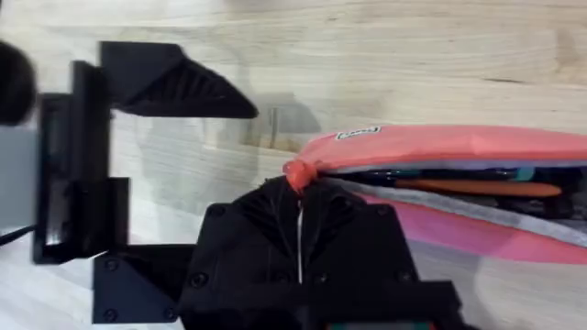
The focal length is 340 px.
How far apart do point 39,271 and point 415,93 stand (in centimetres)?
57.1

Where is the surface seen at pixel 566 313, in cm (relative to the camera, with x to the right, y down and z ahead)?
(20.7, 11.8, 25.8)

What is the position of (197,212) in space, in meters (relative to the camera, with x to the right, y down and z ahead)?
(-0.119, 0.062, 0.398)

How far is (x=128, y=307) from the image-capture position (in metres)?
0.207

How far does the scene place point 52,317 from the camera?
0.476 metres

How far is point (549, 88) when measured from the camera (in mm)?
276

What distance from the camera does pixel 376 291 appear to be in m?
0.103

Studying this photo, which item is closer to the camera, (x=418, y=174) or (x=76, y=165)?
(x=76, y=165)

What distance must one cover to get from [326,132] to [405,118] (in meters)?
0.080

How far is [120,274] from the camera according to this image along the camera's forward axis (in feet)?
0.678

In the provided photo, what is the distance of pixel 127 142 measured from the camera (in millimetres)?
453

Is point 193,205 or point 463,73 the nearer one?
point 463,73

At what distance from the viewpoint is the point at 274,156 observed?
36.7 centimetres

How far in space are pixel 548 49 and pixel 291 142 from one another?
24.3cm

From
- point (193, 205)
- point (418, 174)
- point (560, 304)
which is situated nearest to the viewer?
point (418, 174)

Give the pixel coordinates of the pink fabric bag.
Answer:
[459,146]

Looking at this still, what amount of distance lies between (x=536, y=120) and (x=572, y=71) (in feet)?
0.152

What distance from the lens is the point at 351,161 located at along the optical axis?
213 mm
